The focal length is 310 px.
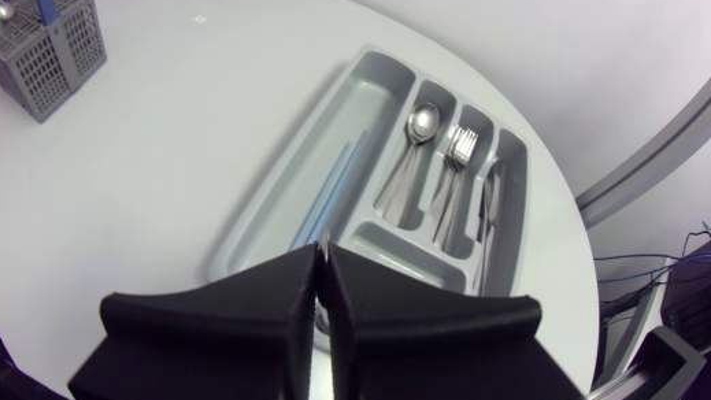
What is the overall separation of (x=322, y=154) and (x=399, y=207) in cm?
10.7

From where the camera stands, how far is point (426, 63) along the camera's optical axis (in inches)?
20.50

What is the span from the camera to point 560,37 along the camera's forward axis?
46.8 centimetres

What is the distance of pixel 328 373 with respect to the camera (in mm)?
252

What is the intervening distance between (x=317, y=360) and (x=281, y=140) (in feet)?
0.785

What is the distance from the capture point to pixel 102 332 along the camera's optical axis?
194 mm

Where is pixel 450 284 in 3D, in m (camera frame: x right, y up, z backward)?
(0.099, -0.089, -0.308)

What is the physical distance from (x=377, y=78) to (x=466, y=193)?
20.4cm

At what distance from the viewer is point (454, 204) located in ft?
1.253

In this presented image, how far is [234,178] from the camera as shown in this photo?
30.7 centimetres

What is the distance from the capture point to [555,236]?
430 mm

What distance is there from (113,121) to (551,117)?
0.842m

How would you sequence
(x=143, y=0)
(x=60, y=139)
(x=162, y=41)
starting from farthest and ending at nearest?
1. (x=143, y=0)
2. (x=162, y=41)
3. (x=60, y=139)

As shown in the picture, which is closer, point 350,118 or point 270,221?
point 270,221

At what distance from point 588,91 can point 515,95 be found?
0.610 feet

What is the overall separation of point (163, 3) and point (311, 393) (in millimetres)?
624

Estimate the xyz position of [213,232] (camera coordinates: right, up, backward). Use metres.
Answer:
(-0.135, -0.033, -0.275)

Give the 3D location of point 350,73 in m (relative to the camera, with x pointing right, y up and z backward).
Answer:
(-0.005, 0.151, -0.351)

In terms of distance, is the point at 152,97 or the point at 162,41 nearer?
the point at 152,97

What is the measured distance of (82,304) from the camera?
195mm

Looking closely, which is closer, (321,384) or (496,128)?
(321,384)

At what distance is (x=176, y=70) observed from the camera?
0.342 m

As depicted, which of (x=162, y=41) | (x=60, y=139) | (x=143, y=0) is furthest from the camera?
(x=143, y=0)
